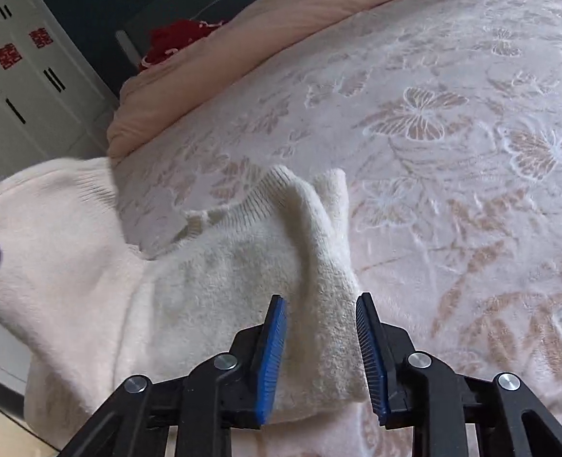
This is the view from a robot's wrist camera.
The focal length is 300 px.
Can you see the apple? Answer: No
Am I right that the spot at pixel 422,58 is closer to the camera than the spot at pixel 118,173, or not? Answer: Yes
What depth would a depth sensor at the camera report for the bedspread at pixel 513,122? Answer: 9.1 inches
